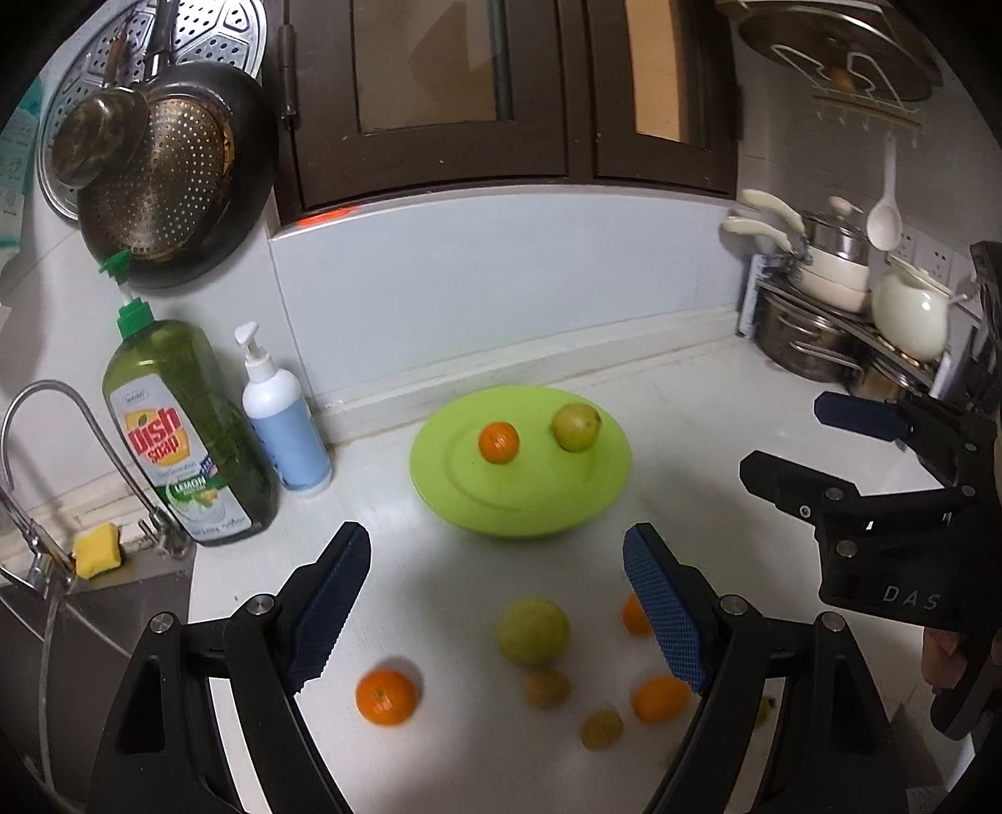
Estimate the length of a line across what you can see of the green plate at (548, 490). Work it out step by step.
Real size ~ 21.9 cm
Edges: (409, 461), (631, 461)
Apparent size = 631 - 409 = 222 px
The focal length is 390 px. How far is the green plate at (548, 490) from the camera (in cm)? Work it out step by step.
Distance from the camera = focal length * real size / apparent size = 390 * 21.9 / 222 = 38.5 cm
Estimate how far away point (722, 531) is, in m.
0.302
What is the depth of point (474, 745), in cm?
18.3
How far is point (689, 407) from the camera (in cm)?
45.4
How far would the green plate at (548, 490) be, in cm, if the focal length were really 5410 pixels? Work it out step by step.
Distance from the camera = focal length * real size / apparent size = 5410 * 21.9 / 222 = 533.7 cm
